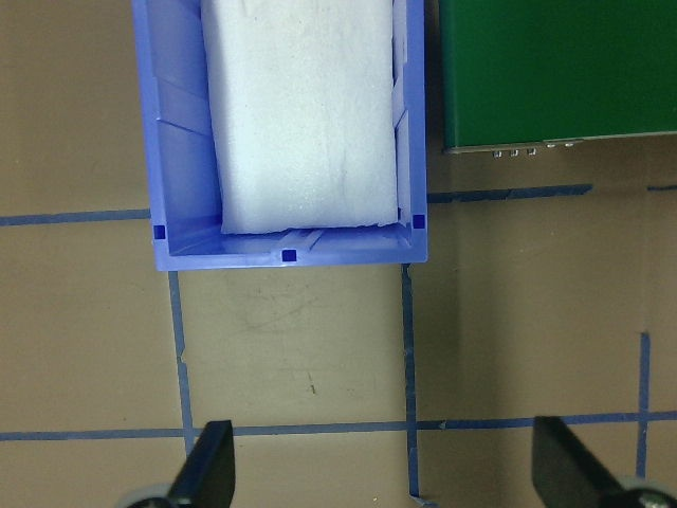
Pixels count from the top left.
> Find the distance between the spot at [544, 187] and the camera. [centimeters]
Roughly 47.9 cm from the viewpoint.
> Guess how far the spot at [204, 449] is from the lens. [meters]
It's 0.127 m away.
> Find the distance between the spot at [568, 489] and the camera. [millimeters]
Approximately 122 mm.
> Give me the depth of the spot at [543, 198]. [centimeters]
Somewhere near 48.0 cm.
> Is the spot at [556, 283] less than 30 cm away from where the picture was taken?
No
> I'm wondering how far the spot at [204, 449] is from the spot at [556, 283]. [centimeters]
Estimated: 44.3 cm.
